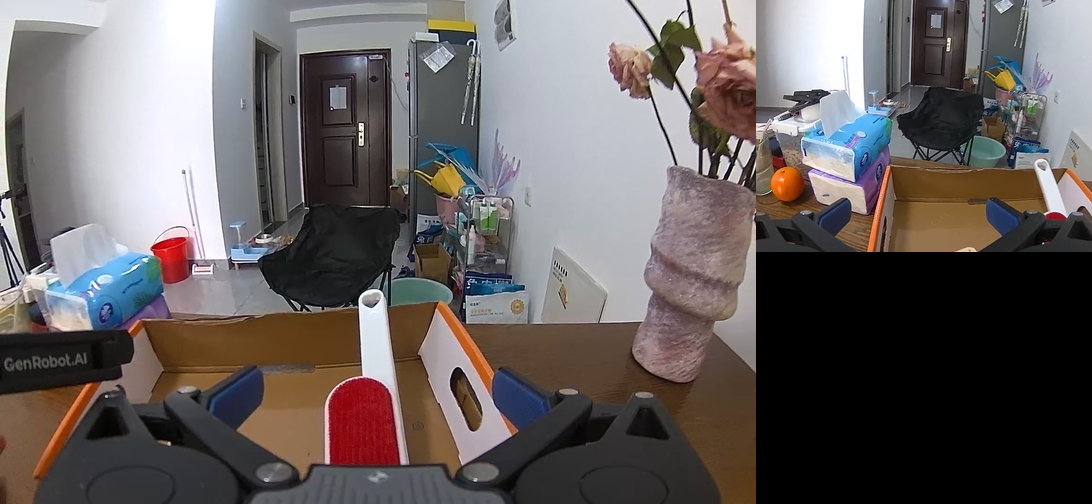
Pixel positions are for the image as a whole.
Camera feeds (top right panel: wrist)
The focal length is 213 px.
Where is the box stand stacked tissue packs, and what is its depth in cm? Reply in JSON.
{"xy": [852, 157], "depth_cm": 27.2}
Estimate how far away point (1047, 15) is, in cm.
148.7
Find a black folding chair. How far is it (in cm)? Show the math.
Position in the image: (943, 126)
Edge pixels: (896, 117), (976, 130)
Span in pixels = √((976 − 896)² + (130 − 117)²) = 81 px
Real span ≈ 56.2 cm
Distance = focal length × real span ÷ span in pixels = 213 × 56.2 ÷ 81 = 147.8 cm
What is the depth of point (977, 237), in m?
0.29
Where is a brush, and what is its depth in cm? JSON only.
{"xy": [1049, 188], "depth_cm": 27.9}
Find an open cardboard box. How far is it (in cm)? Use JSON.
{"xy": [960, 185], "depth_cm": 33.6}
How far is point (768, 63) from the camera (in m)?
2.58
